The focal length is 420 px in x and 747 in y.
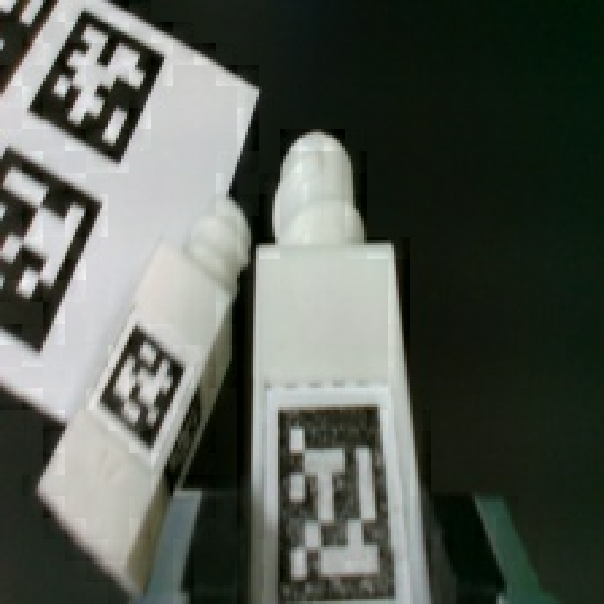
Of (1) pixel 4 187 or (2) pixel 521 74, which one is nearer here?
(1) pixel 4 187

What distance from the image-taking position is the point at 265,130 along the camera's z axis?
0.225m

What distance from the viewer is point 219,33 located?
0.241m

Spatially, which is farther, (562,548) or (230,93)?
(230,93)

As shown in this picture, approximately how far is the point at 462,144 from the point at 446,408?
0.098 m

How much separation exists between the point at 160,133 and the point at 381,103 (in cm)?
12.1

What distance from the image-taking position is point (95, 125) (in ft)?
0.679

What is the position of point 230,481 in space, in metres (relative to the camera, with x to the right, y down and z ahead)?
(-0.030, 0.041, 0.168)

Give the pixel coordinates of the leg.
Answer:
(327, 351)

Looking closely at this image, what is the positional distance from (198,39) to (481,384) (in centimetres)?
18.0

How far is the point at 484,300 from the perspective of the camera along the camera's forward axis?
0.701 feet

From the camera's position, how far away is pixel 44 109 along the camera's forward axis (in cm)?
20.5

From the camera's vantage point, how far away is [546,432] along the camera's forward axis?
196 mm

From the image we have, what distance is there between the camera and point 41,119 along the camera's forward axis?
7.98 inches

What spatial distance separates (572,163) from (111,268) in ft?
0.841

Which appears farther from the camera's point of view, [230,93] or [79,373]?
[230,93]

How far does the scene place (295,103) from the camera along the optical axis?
23.4 centimetres

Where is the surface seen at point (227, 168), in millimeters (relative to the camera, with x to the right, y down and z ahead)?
(-39, -36, 213)
